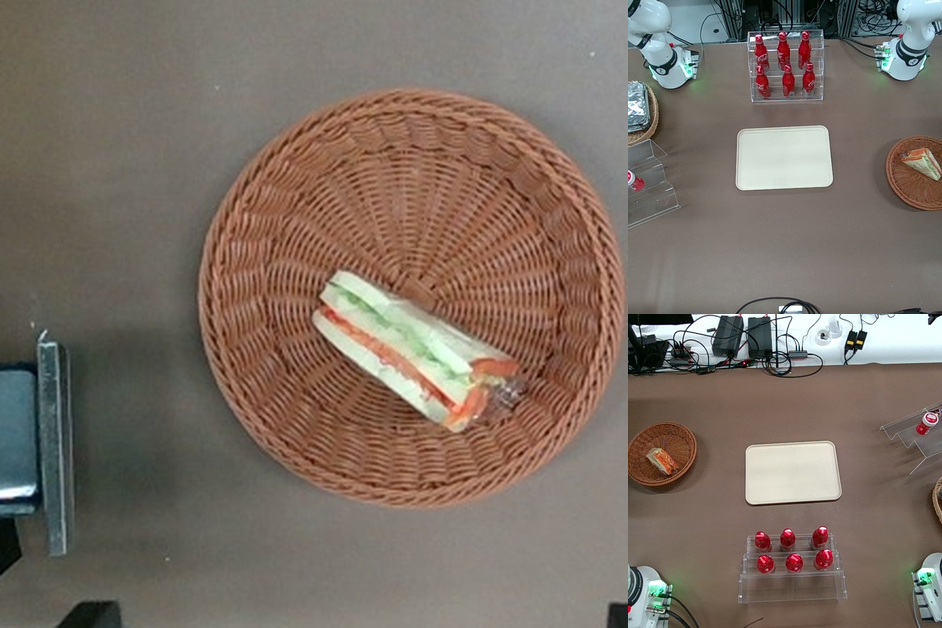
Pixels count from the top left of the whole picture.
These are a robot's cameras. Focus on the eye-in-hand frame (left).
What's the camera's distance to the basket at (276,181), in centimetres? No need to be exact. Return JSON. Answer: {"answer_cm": 57}
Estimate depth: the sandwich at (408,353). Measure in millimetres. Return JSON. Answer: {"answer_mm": 535}
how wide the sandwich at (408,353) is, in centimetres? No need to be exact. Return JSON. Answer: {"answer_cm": 6}
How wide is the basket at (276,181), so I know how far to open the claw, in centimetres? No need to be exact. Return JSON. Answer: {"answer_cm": 30}
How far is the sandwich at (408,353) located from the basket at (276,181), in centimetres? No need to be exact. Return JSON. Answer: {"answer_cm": 15}
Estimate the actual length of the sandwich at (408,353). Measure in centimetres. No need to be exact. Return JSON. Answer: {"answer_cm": 16}
